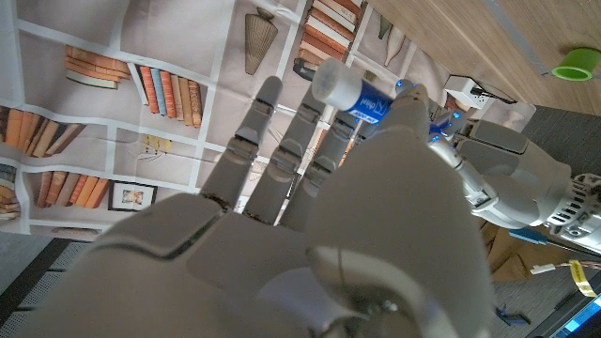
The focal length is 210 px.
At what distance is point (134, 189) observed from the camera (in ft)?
1.917

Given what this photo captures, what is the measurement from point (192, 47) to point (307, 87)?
11.36 inches

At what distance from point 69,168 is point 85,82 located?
0.720 ft

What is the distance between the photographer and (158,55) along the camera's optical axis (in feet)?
1.523

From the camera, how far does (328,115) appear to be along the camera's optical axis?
2.071 feet

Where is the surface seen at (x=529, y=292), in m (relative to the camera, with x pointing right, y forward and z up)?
(1.462, 1.357, -0.698)

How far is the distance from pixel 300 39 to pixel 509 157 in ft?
1.608

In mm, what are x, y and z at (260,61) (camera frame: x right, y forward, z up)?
(-110, 524, 267)

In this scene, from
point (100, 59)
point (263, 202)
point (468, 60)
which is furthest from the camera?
point (468, 60)

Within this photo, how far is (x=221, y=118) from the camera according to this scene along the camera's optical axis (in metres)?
0.560

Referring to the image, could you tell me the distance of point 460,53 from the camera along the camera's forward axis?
0.553 m

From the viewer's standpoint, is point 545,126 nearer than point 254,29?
No

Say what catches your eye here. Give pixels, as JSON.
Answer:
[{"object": "small green ring", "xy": [575, 64]}]

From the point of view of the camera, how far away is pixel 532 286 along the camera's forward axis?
134.7 centimetres

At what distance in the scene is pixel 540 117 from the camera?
1219mm

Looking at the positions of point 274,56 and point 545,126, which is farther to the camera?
point 545,126

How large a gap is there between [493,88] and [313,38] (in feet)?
1.913

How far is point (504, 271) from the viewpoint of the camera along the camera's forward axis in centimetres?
134.8
